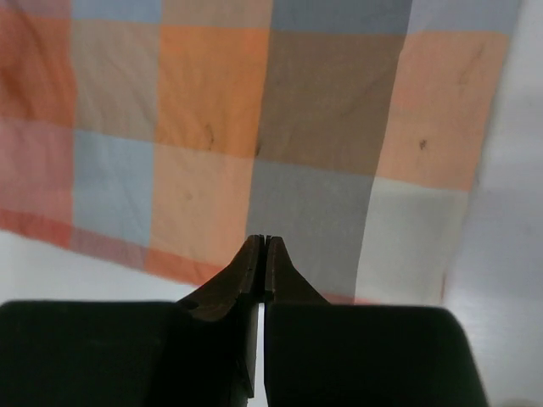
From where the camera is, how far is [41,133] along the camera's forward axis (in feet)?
1.127

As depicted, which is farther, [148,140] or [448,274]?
[148,140]

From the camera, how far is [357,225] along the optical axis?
26.6cm

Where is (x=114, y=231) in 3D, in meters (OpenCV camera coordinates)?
(-0.167, 0.031, 0.338)

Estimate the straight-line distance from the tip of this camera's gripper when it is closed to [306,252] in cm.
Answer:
13.6

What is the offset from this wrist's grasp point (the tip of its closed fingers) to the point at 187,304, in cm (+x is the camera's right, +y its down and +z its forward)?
(-1.5, 0.4, -7.4)

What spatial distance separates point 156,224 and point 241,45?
0.180 meters

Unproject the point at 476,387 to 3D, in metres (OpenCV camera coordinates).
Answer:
(0.017, 0.016, 0.029)

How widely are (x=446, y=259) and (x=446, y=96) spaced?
0.395 feet

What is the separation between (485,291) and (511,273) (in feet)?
0.071

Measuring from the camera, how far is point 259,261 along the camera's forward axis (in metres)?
0.111

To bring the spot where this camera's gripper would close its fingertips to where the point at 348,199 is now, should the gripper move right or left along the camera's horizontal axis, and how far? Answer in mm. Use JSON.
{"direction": "right", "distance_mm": 61}

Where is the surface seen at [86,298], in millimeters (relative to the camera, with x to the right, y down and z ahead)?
(-213, 108, 366)

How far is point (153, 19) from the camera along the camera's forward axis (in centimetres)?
28.4

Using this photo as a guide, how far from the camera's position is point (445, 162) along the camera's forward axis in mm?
240

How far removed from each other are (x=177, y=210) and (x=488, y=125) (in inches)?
10.28

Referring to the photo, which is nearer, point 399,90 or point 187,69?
point 399,90

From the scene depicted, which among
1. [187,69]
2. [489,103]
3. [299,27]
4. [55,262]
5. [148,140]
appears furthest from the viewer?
[55,262]

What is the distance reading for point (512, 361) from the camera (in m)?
0.249

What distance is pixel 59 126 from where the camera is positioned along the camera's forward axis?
0.335 metres

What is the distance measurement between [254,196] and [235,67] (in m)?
0.107

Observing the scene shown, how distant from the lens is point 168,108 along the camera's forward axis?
295mm

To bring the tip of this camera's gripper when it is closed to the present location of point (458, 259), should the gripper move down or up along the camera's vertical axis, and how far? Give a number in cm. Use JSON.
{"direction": "down", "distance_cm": 2.5}

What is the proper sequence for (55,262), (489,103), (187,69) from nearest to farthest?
(489,103)
(187,69)
(55,262)

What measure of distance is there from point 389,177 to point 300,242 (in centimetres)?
8.9

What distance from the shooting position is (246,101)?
273 mm

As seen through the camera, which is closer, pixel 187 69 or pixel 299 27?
pixel 299 27
